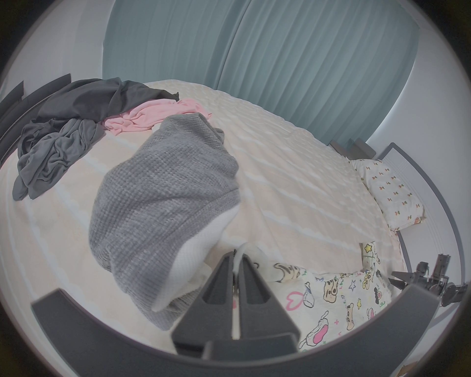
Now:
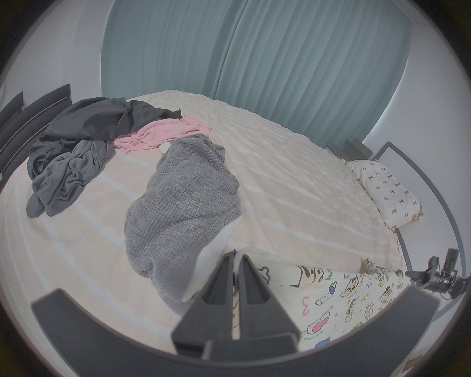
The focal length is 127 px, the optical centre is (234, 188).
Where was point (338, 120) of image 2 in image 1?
[343, 118]
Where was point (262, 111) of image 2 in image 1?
[265, 104]
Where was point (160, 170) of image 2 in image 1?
[143, 145]
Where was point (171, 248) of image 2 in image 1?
[135, 237]
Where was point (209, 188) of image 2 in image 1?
[199, 164]
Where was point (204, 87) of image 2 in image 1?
[207, 80]
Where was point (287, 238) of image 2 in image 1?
[292, 235]
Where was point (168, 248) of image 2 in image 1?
[131, 237]
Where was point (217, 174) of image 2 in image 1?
[212, 151]
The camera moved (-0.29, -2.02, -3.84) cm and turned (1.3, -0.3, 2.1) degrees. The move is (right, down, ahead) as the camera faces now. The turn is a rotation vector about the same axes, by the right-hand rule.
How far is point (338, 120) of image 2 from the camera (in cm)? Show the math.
In image 1: (343, 118)
Lens distortion: too large to triangulate
Depth ≈ 100.3 cm
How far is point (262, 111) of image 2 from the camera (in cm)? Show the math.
In image 1: (265, 104)
Lens distortion: too large to triangulate
Depth ≈ 110.8 cm
